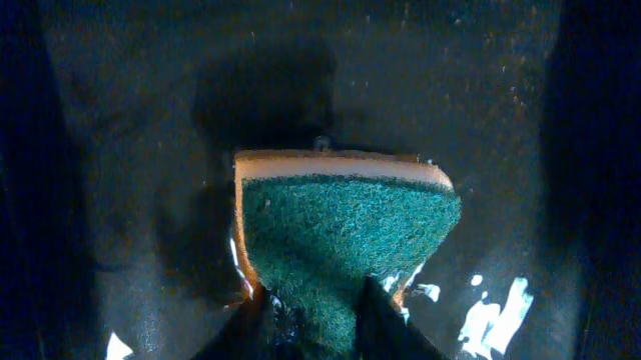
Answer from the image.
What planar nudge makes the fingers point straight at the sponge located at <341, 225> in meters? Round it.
To face the sponge located at <341, 225> head-on, the hand should translate 0.01 m right and 0.03 m up.
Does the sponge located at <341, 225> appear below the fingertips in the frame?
No.
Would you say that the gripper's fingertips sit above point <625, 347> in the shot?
Yes.
